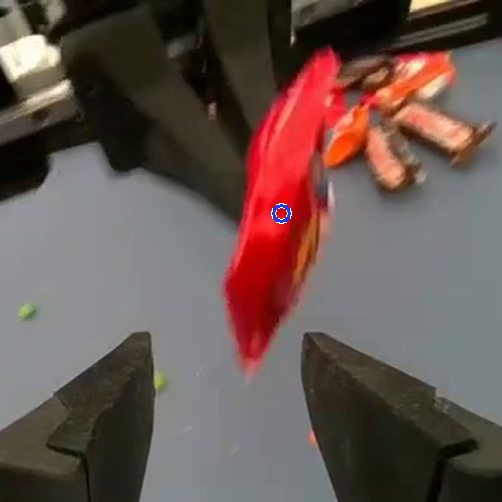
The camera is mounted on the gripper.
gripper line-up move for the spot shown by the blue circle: Right: 9 mm / up: 34 mm.
